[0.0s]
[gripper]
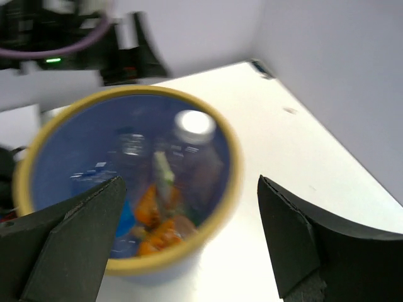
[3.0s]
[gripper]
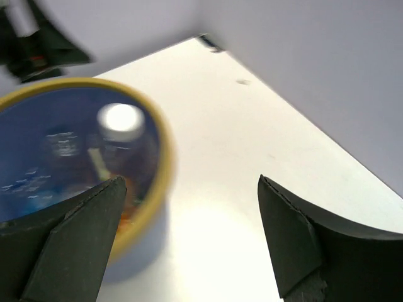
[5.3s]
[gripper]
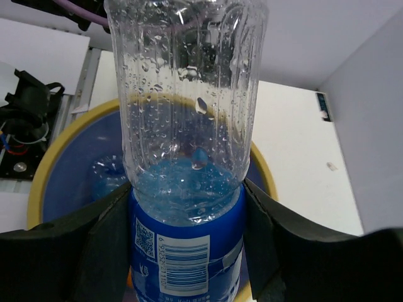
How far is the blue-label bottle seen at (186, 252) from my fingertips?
2.1 inches

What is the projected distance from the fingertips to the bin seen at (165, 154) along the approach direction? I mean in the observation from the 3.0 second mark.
3.4 inches

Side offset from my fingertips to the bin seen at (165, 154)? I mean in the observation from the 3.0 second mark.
left 1.3 inches

